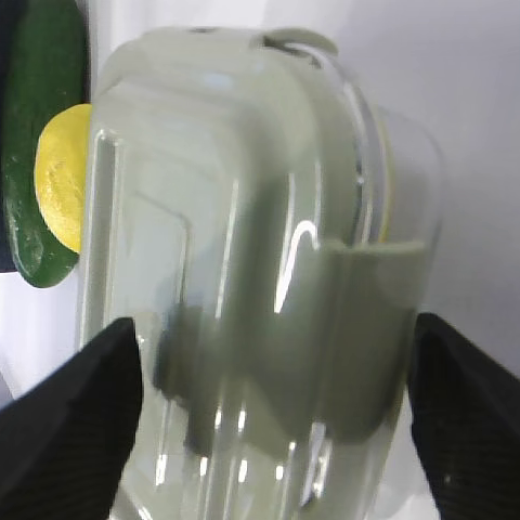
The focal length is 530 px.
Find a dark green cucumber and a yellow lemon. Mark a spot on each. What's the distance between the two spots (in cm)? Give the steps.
Dark green cucumber: at (47, 80), depth ≈ 28.4 cm
Yellow lemon: at (63, 141), depth ≈ 22.7 cm
Offset in the image plane ≈ 5.3 cm
Depth offset = 28.4 - 22.7 = 5.7 cm
Distance = sqrt(offset in the image plane^2 + depth offset^2) = sqrt(5.3^2 + 5.7^2) = 7.8 cm
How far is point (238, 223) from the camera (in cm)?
9.4
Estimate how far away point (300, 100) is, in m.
0.086
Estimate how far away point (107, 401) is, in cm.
9.7
